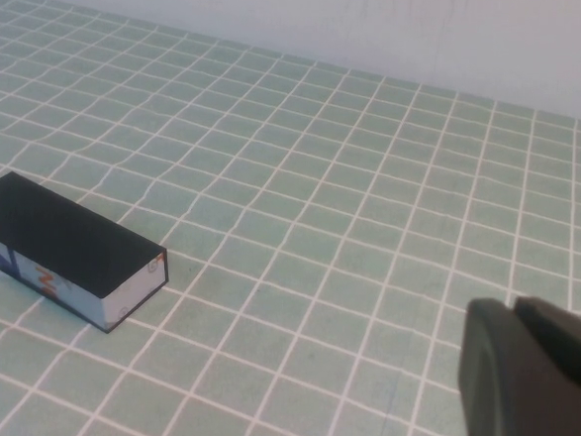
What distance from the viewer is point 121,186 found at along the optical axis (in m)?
0.63

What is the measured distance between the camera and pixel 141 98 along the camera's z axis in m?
0.78

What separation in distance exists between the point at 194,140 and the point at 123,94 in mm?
146

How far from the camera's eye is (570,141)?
0.76 m

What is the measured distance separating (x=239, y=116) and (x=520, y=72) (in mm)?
350

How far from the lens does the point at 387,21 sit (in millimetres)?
774

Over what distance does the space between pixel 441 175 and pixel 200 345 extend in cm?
35.6

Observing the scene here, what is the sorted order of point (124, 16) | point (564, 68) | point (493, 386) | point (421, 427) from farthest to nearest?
point (124, 16) → point (564, 68) → point (421, 427) → point (493, 386)

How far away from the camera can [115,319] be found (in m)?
0.47

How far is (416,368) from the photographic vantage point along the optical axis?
1.521 ft

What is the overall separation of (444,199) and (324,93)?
263mm

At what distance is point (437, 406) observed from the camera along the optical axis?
0.44 meters

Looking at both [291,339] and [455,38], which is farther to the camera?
[455,38]

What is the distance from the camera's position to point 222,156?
0.69 metres

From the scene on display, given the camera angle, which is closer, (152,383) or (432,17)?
(152,383)

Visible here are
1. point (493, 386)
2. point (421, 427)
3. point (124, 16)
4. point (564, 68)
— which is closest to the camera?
point (493, 386)

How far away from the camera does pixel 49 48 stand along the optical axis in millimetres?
885

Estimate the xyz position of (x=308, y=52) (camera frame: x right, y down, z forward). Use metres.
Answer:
(0.025, -0.229, 0.840)

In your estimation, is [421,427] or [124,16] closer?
[421,427]

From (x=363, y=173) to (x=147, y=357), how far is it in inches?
13.06

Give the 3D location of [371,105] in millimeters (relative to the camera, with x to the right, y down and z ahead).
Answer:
(108, -150, 807)

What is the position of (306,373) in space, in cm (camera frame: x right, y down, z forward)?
(1.2, 11.8, 45.4)

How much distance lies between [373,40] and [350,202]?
0.901ft
